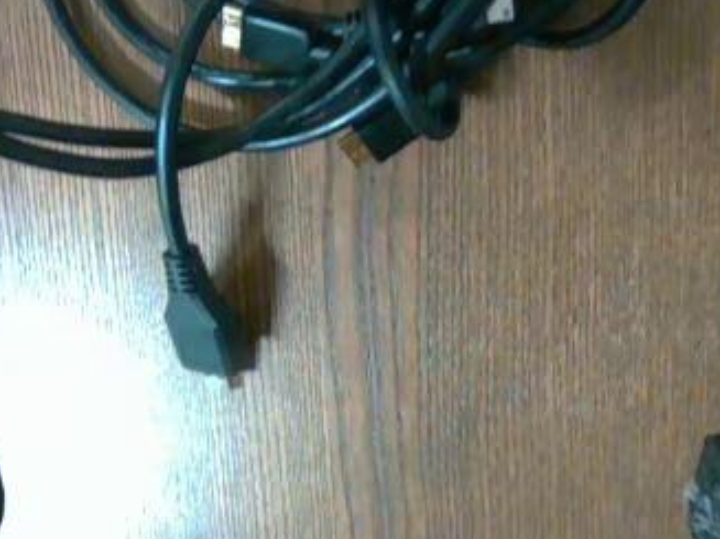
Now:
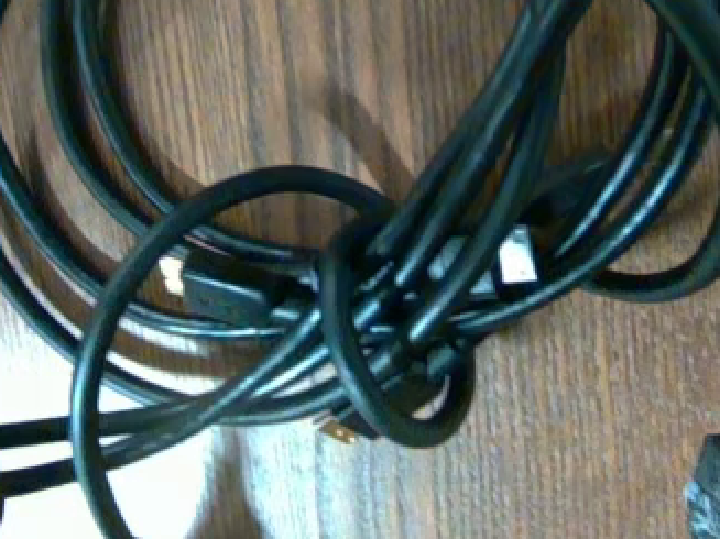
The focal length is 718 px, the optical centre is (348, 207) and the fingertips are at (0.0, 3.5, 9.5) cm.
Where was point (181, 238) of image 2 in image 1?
out of view
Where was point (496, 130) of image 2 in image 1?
out of view
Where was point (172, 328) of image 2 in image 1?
[217, 80]
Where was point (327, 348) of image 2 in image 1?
[362, 64]
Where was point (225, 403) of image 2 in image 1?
[270, 123]
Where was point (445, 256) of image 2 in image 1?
[451, 0]
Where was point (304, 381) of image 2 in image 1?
[330, 108]
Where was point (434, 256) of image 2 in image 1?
out of view
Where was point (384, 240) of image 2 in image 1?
out of view
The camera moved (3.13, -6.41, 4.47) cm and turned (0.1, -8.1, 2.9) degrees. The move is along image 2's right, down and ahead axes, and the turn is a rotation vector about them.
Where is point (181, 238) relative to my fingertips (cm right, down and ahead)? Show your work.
In image 1: out of view, so can't triangulate
Depth by eye ≈ 16.3 cm
Right of the camera = (x − centre x) × depth ÷ focal length = (181 − 348) × 16.3 ÷ 718 = -3.8 cm
Down from the camera = (y − centre y) × depth ÷ focal length = (238 − 207) × 16.3 ÷ 718 = 0.7 cm
Offset = (right, down, depth) − fingertips = (-3.8, 0.7, 16.3) − (0.0, 3.5, 9.5) = (-3.8, -2.8, 6.8) cm
If I closed now, would that point be between the fingertips? no
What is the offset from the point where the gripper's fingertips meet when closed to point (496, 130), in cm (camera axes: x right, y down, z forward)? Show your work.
In image 1: out of view, so can't triangulate
Depth by eye ≈ 12.5 cm
Right of the camera = (x − centre x) × depth ÷ focal length = (496 − 348) × 12.5 ÷ 718 = 2.6 cm
Down from the camera = (y − centre y) × depth ÷ focal length = (130 − 207) × 12.5 ÷ 718 = -1.3 cm
Offset = (right, down, depth) − fingertips = (2.6, -1.3, 12.5) − (0.0, 3.5, 9.5) = (2.6, -4.8, 3.0) cm
If I closed now, would that point be between the fingertips? no
